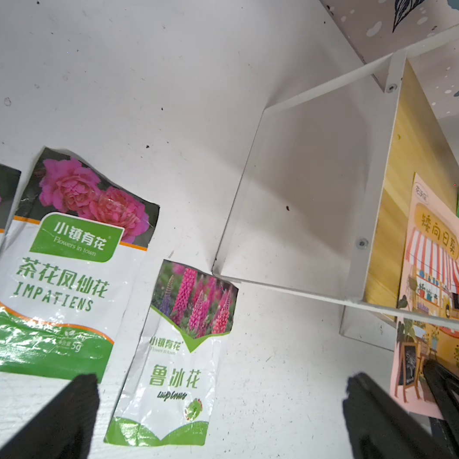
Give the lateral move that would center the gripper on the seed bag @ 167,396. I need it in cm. 5.1 centimetres left.
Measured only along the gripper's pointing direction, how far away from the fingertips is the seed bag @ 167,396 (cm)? 11.2 centimetres.
